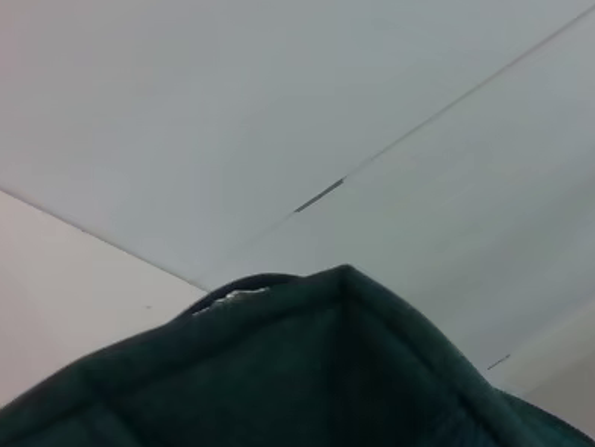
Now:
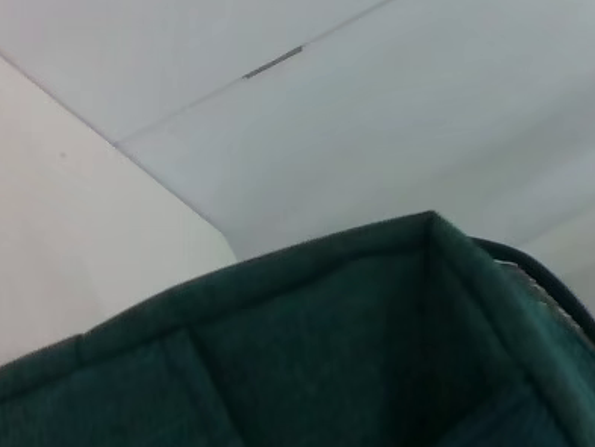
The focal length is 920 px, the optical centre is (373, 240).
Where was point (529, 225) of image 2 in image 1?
[587, 286]
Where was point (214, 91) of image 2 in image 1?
[267, 228]
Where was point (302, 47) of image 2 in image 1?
[342, 180]
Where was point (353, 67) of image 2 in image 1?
[387, 188]
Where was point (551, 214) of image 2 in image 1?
out of view
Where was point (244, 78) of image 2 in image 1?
[292, 213]
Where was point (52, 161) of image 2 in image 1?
[136, 314]
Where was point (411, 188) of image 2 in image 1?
[462, 274]
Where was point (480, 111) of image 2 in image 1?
[513, 201]
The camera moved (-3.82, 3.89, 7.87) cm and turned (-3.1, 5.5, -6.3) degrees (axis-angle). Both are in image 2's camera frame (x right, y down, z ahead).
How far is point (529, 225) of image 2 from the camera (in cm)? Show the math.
Match in image 1: (587, 286)
Lens distortion: small
Corrected for the turn = (587, 286) rotated by (3.1, -5.5, 6.3) degrees = (492, 254)
Shift in x = 492 − 529 = -37 px
Pixels from centre = 492 − 373 = 119 px
Depth = (focal length × move right − pixels from centre × move ahead) ÷ shift = (920 × (-3.82) − 119 × 7.87) ÷ (-37) = (-3514.4 − 936.53) ÷ (-37) = -4450.93 ÷ (-37) = 120.3 cm
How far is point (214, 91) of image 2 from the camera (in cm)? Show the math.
Match in image 1: (267, 228)
Lens distortion: small
Corrected for the turn = (267, 228) rotated by (3.1, -5.5, 6.3) degrees = (181, 161)
Shift in y = 161 − 91 = 70 px
Pixels from centre = 161 − 240 = -79 px
Depth = (focal length × move down − pixels from centre × move ahead) ÷ shift = (920 × 3.89 − (-79) × 7.87) ÷ 70 = (3578.8 − (-621.73)) ÷ 70 = 4200.53 ÷ 70 = 60.0 cm
